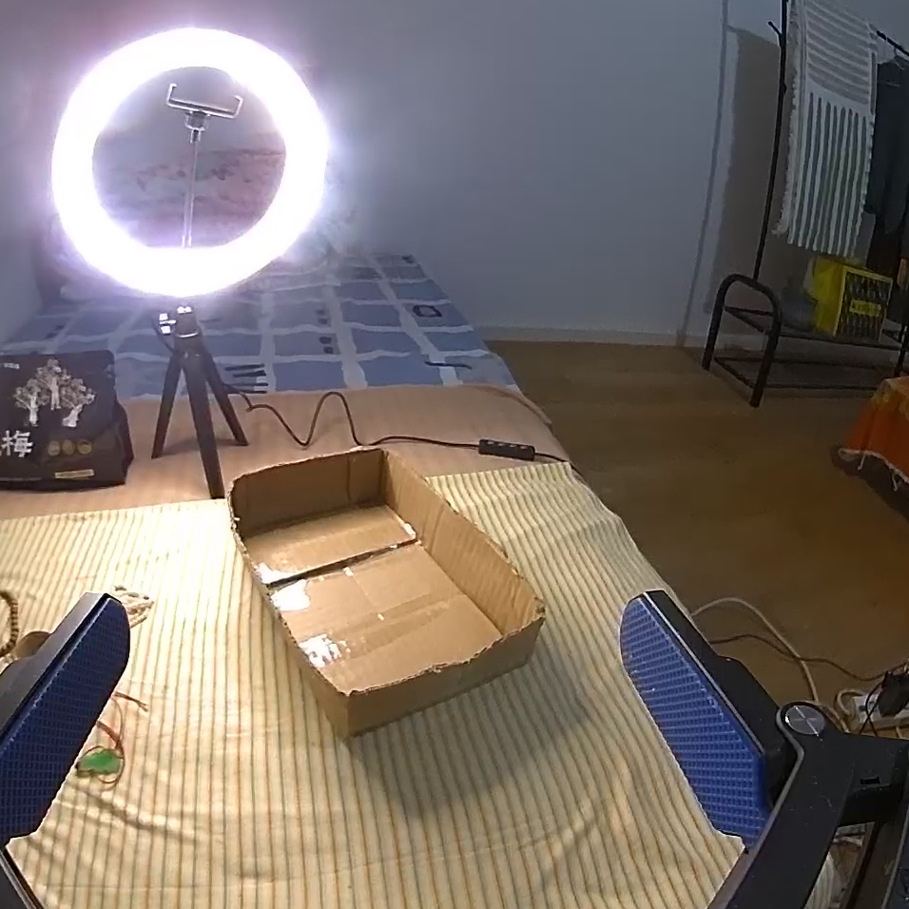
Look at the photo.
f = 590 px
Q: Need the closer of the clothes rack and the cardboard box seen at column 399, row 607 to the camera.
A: the cardboard box
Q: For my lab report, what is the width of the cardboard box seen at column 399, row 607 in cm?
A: 18 cm
